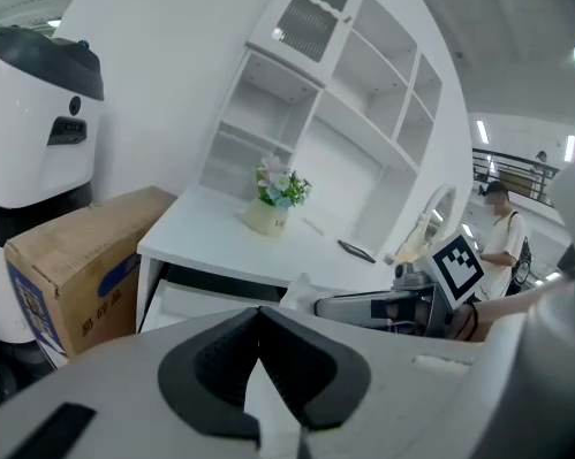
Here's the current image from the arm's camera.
How far back from the lens is pixel column 149, row 262 (metres)?

0.216

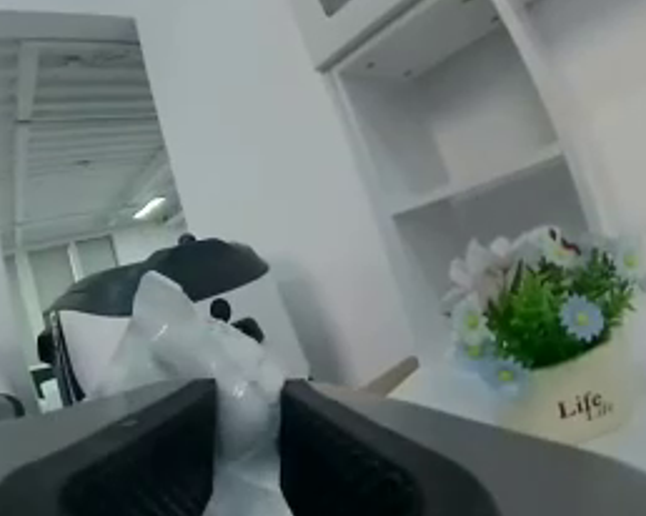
How far back from the lens is pixel column 28, row 28 (metres)?

1.304

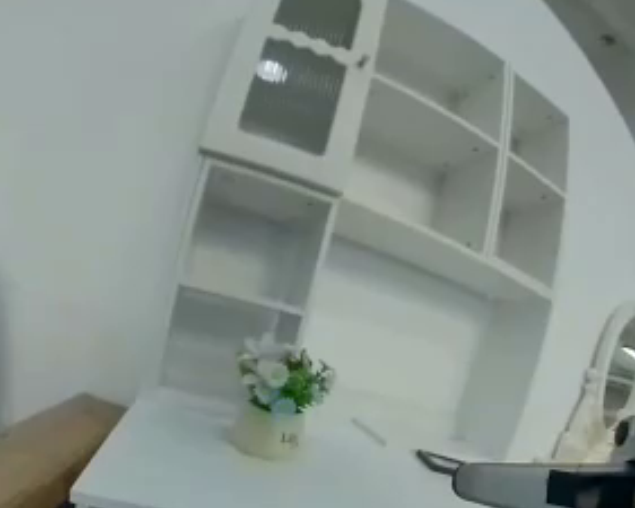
How far back from the lens is pixel column 5, row 450 (metres)?

0.325

